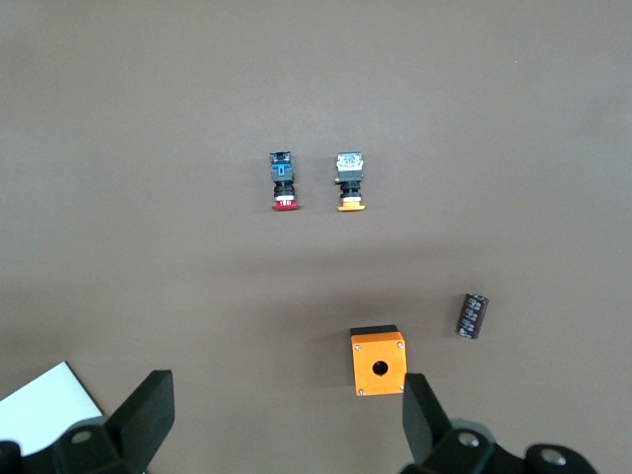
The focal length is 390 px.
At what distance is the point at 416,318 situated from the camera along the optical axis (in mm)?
597

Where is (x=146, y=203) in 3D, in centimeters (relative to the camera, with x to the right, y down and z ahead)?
(-25.2, -5.0, 58.4)

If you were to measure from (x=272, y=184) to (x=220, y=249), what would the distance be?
125 millimetres

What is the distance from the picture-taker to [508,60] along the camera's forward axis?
21.47 inches

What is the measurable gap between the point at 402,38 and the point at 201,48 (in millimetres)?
282

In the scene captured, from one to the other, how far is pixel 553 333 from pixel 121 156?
2.307 feet

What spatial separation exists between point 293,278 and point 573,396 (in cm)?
47.8

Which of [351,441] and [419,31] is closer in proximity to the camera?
[419,31]

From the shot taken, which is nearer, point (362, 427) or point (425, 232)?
point (425, 232)

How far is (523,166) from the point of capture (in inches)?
22.19

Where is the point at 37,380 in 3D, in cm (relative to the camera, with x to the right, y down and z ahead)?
(-40.8, 20.9, 56.9)

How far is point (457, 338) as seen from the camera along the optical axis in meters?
0.600

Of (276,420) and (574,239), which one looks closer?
(574,239)

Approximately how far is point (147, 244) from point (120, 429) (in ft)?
1.707

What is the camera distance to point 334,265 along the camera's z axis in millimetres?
590

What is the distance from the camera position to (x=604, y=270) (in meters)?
0.581

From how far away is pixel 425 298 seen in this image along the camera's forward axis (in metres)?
0.593

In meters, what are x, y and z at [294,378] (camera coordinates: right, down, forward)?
(-0.034, 0.222, 0.614)

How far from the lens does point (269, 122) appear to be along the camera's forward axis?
56.4 cm

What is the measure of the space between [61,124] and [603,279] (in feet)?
2.743

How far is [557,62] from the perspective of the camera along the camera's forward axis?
1.785ft
